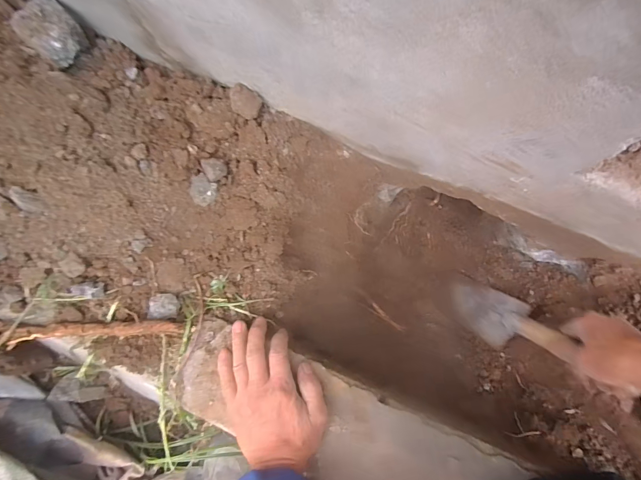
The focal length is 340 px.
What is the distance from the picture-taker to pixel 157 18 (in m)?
0.349

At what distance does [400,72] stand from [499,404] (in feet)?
1.629

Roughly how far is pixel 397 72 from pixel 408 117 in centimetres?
6.5

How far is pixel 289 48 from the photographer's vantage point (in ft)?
0.997

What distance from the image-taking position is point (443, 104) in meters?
0.286

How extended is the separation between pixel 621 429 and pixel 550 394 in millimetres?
82

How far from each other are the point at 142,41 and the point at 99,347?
381 mm

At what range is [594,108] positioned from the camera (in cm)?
21.8

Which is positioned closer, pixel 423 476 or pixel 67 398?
pixel 423 476

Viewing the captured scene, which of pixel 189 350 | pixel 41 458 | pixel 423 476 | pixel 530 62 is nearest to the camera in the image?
pixel 530 62

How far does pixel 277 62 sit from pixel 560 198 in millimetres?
317

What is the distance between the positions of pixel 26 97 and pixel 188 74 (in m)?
0.171

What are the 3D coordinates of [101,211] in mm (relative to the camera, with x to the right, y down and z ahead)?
(-256, -33, 417)

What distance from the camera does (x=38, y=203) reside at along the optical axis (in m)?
0.407

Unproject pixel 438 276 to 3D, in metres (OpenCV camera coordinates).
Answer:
(0.225, 0.069, 0.642)

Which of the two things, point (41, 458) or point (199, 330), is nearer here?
point (199, 330)

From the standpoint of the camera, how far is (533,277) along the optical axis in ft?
1.804

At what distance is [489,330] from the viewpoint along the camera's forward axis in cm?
53.8

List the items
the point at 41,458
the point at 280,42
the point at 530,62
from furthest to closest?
the point at 41,458 → the point at 280,42 → the point at 530,62

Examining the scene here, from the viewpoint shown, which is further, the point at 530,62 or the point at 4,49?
the point at 4,49

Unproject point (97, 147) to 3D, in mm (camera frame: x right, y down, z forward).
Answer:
(-259, -108, 416)

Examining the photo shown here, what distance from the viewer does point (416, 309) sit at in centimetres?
60.8

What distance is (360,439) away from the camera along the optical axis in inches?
15.24
